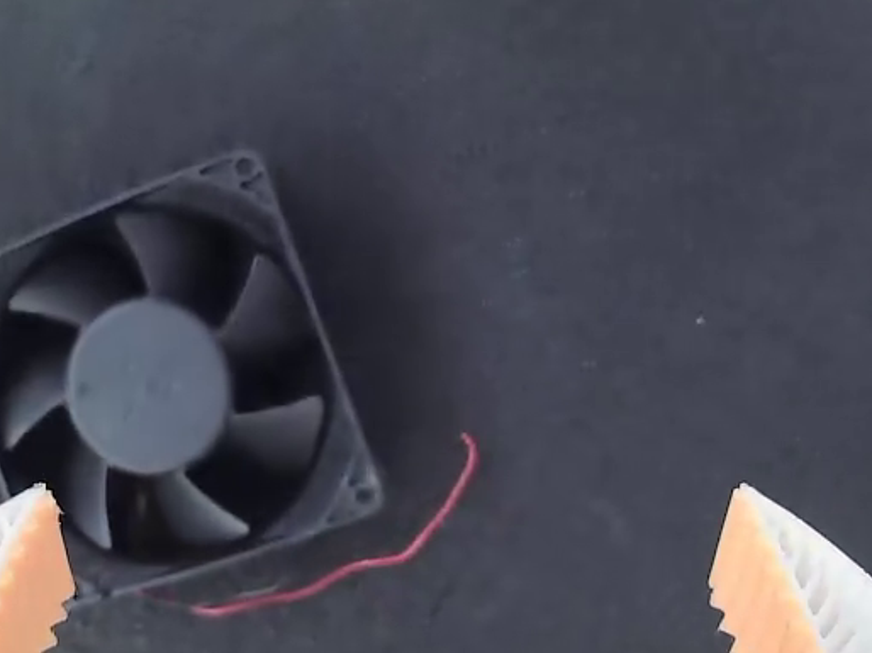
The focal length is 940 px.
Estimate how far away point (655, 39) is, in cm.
24.4
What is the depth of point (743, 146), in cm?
24.5
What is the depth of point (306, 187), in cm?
24.7
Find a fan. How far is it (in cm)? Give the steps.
Pixel: (155, 385)
Endpoints: (91, 209), (221, 566)
Size in pixels = √((221 - 91)² + (566 - 209)²) = 380 px
Physical size ≈ 9.5 cm
Distance = focal length · physical size / size in pixels = 940 · 9.5 / 380 = 23.5 cm
